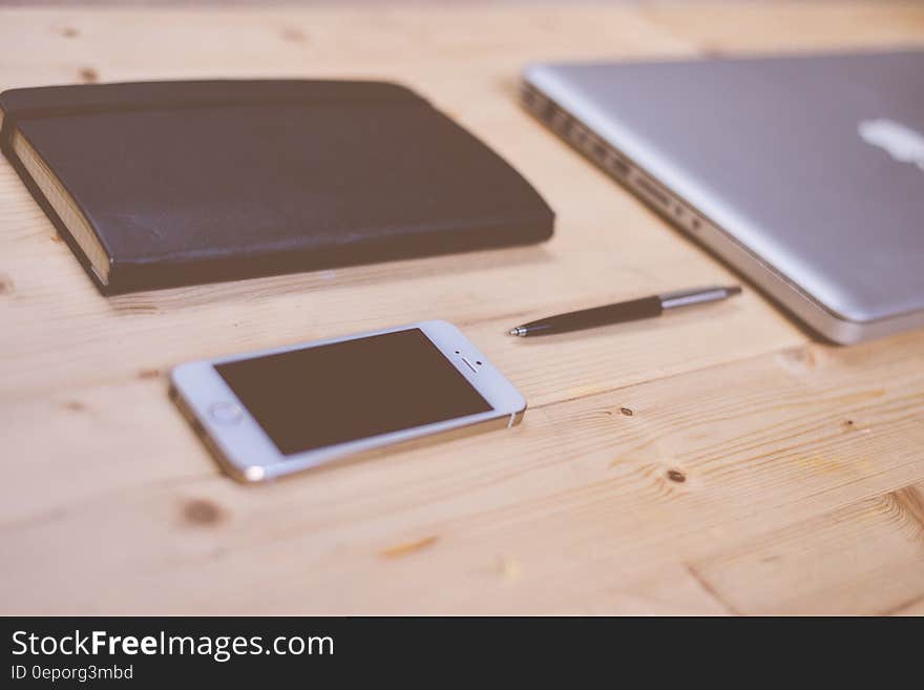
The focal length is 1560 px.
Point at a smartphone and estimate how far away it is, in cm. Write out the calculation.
Location: (340, 397)
Opposite edges: (183, 413), (507, 381)
Apparent span = sqrt((507 - 183)^2 + (413 - 381)^2) = 326 px
Real span: about 13.1 cm
Distance = focal length * real span / apparent span = 1560 * 13.1 / 326 = 62.7 cm
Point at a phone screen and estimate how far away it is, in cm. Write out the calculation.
Location: (352, 390)
Opposite edges: (234, 394), (469, 383)
Apparent span = sqrt((469 - 234)^2 + (394 - 383)^2) = 235 px
Real span: about 9.5 cm
Distance = focal length * real span / apparent span = 1560 * 9.5 / 235 = 63.1 cm
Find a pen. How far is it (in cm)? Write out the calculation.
Location: (624, 311)
Opposite edges: (508, 332), (739, 288)
Apparent span = sqrt((739 - 508)^2 + (332 - 288)^2) = 235 px
Real span: about 11.1 cm
Distance = focal length * real span / apparent span = 1560 * 11.1 / 235 = 73.7 cm
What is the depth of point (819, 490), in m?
0.666
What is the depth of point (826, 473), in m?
0.677
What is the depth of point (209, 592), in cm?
55.5
